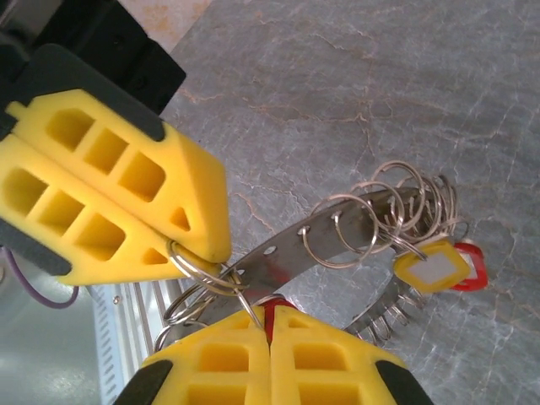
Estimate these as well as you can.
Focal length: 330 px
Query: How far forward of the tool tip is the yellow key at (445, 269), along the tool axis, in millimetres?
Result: ~40 mm
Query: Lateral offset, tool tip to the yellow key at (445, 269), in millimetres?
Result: 70 mm right
